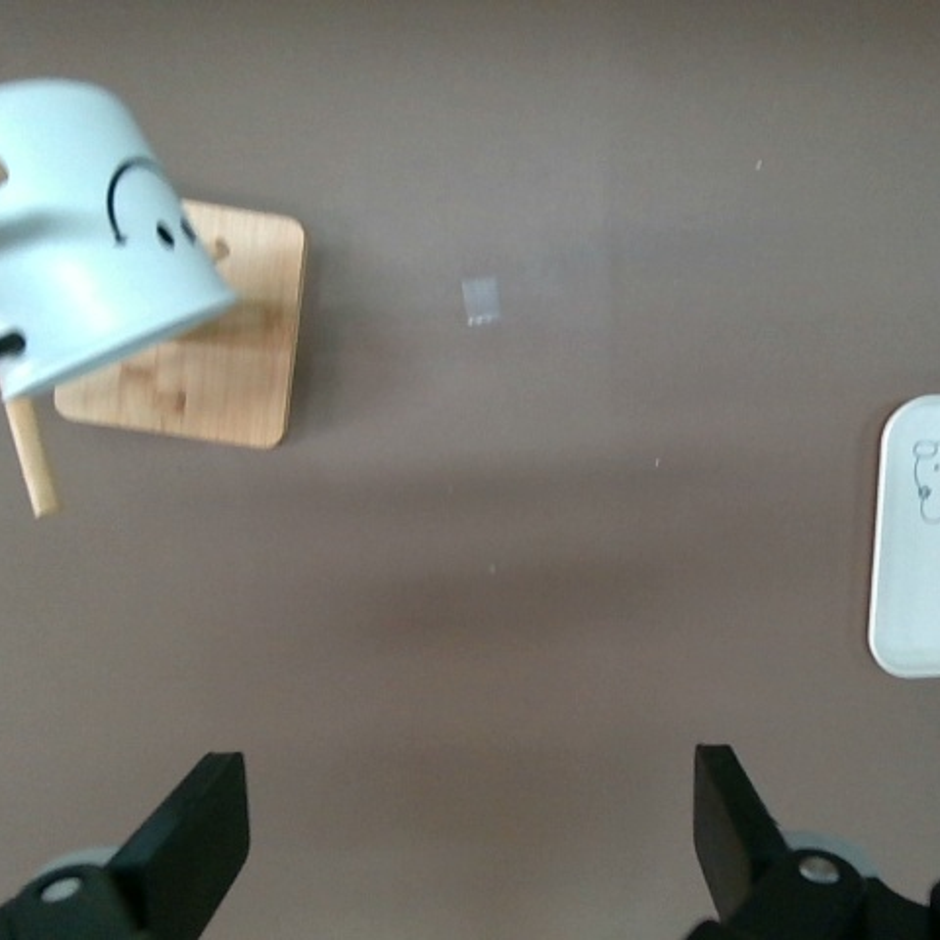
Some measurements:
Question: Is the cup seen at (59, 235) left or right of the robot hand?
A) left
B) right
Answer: A

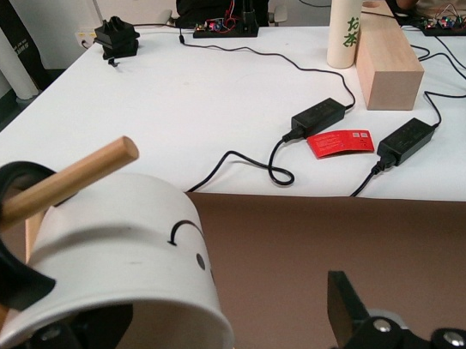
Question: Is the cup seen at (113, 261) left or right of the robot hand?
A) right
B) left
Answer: B

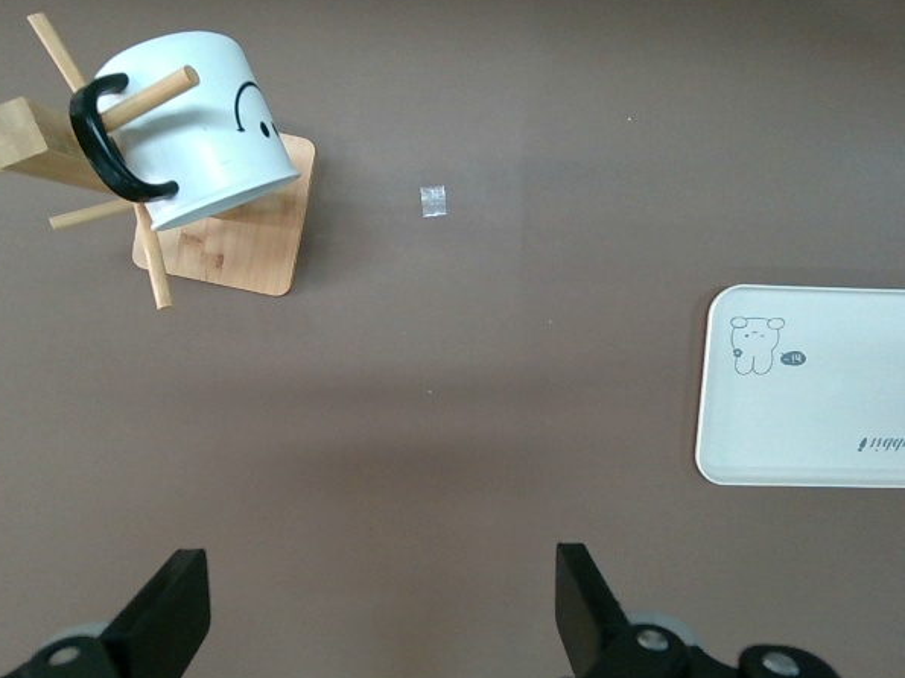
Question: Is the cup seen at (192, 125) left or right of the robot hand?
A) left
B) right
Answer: A

